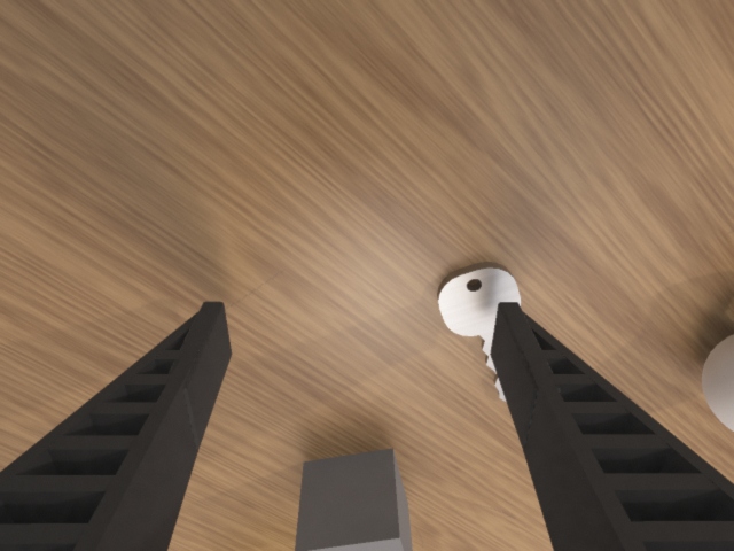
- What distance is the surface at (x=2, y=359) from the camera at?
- About 14 cm
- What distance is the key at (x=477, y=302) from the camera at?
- About 13 cm
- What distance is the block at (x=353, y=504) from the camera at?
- About 15 cm
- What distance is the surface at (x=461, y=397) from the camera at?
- About 16 cm
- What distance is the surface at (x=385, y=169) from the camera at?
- About 12 cm
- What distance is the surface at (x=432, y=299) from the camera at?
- About 14 cm
